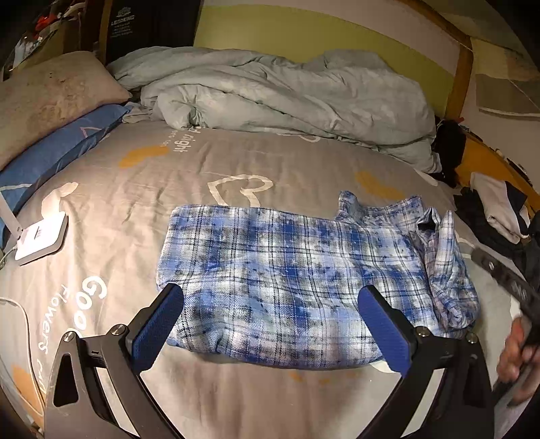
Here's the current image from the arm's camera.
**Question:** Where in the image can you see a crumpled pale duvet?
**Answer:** [277, 91]

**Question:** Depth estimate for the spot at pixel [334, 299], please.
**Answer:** Maybe 20.1 centimetres.

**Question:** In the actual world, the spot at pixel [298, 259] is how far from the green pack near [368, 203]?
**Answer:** There isn't a green pack in this view.

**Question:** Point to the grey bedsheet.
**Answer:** [141, 188]

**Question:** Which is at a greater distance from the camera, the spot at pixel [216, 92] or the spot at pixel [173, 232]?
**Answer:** That's the spot at pixel [216, 92].

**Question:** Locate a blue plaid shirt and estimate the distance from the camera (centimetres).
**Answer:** [297, 280], 21.5 centimetres

